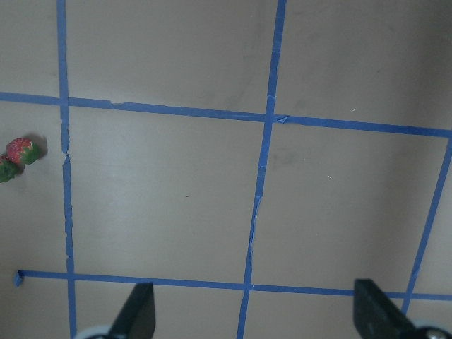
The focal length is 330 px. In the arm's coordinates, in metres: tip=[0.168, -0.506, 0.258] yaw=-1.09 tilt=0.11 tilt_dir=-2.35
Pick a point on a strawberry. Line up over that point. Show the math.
Strawberry: at (22, 150)
Spot straight below the gripper: (231, 173)
Error right in the image ≈ -0.238 m
Error up in the image ≈ 0.041 m
Image right, in the arm's axes = (cos(yaw), sin(yaw)) = (cos(-1.09), sin(-1.09)) = (0.462, -0.887)
Image up, in the arm's axes = (-sin(yaw), cos(yaw)) = (0.887, 0.462)
Move = error right · image right + error up · image up = -0.238 · (0.462, -0.887) + 0.041 · (0.887, 0.462) = (-0.074, 0.230) m
New position = tip + move = (0.168, -0.506) + (-0.074, 0.230) = (0.094, -0.276) m
Distance to move = √((-0.074)² + 0.230²) = 0.242 m
Lined up to begin with (within 0.02 m)? 0.242 ≥ 0.02, so no
